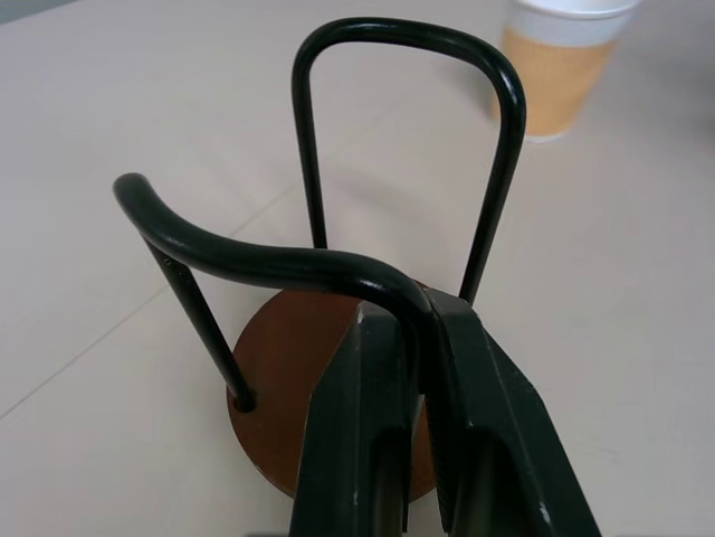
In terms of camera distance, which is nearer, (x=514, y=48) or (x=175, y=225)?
(x=175, y=225)

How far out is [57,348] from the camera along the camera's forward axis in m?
0.206

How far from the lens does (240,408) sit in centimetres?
15.1

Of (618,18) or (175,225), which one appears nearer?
(175,225)

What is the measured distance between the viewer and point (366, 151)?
0.288m

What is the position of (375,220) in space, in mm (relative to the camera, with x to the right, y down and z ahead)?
(10, -28, 247)

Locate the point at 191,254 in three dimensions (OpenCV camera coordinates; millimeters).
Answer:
(-25, -2, 66)

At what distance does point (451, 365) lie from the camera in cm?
6.5

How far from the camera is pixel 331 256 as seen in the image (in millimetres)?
65

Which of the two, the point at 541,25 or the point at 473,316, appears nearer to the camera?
the point at 473,316

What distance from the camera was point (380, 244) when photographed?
235 mm

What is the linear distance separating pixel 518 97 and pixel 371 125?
21.8 cm

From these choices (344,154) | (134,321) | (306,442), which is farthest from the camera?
(344,154)

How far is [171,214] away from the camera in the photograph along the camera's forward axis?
0.072 meters

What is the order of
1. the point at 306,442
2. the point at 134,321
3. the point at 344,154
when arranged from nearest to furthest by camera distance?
the point at 306,442 → the point at 134,321 → the point at 344,154

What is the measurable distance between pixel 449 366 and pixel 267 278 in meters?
0.030

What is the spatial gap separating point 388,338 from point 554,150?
267 mm

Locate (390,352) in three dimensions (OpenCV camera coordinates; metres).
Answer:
(0.005, 0.013, 0.067)

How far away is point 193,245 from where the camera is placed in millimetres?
66

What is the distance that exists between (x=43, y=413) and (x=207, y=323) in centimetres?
13.0

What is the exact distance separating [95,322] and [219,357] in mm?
123

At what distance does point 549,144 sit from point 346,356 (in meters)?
0.275

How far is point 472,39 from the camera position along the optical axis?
0.326 ft
